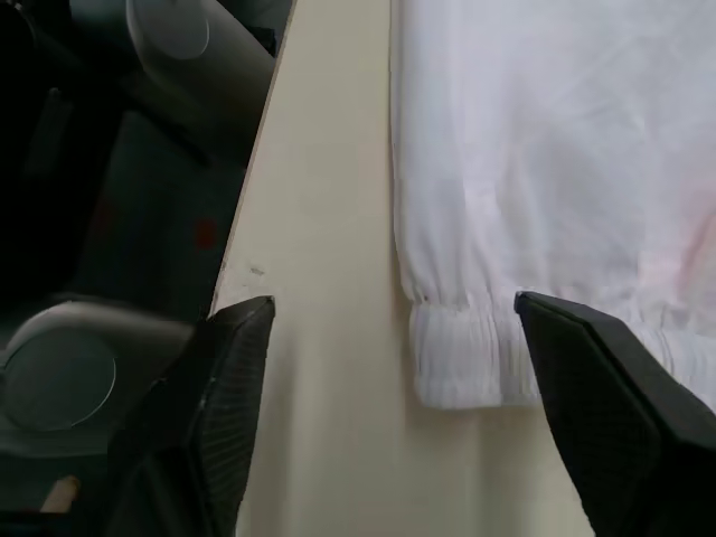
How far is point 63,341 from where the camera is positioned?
0.256 m

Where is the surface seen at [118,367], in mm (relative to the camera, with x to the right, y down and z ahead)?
(-150, 63, 278)

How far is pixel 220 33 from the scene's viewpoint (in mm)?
334

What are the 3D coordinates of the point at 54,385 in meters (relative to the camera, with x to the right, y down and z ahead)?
(-0.173, 0.068, 0.251)

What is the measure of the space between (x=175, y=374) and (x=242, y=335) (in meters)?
0.014

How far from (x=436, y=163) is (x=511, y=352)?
0.062m

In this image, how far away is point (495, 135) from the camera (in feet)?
0.473

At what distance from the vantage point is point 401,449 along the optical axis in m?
0.122

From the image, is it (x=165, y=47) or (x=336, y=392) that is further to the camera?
(x=165, y=47)

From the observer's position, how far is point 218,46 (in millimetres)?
333

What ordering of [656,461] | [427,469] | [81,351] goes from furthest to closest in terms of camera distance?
[81,351], [427,469], [656,461]

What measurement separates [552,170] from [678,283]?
45 mm

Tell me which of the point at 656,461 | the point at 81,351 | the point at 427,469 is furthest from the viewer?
the point at 81,351

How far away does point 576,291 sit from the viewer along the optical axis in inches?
4.51

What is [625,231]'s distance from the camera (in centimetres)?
11.8

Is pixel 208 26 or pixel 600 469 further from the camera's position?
pixel 208 26

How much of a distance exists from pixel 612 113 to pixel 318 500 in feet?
0.478

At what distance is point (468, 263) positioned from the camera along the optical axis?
12.5 cm

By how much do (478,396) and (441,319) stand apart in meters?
0.022

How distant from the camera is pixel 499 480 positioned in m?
0.116

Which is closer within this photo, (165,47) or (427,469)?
(427,469)

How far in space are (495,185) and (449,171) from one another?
15 millimetres

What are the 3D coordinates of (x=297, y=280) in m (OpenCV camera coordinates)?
(-0.018, 0.004, 0.139)
